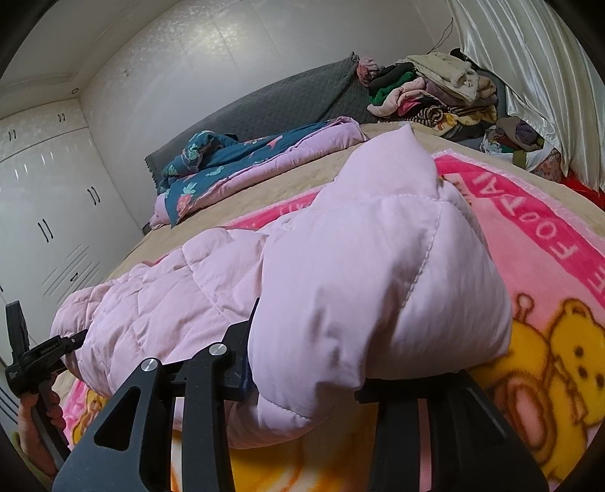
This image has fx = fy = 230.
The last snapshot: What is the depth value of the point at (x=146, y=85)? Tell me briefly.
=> Maybe 62 in.
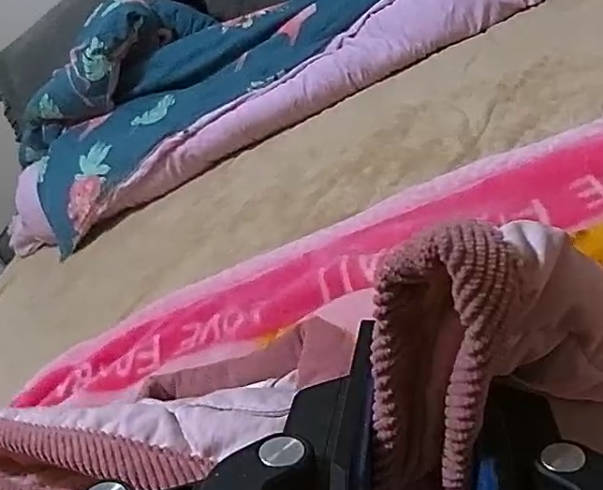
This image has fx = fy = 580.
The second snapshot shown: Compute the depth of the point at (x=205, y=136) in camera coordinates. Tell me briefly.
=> Estimated at 45 in.
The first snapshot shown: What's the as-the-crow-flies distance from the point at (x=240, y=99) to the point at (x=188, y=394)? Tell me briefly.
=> roughly 86 in
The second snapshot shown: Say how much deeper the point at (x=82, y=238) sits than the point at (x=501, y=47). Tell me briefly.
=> 20 in behind.
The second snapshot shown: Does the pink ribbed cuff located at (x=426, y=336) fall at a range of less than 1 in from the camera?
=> Nope.
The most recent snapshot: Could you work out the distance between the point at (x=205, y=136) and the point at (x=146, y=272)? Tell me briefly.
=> Estimated: 14 in.
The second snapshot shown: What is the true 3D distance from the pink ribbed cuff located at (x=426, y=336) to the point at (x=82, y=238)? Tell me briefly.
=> Estimated: 56 in.
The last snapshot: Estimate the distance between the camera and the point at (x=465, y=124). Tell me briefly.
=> Maybe 28 in.
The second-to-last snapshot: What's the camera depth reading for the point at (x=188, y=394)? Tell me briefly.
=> It's 2 in away.
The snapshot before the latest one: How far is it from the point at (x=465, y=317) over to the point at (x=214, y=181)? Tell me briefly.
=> Around 51 in.
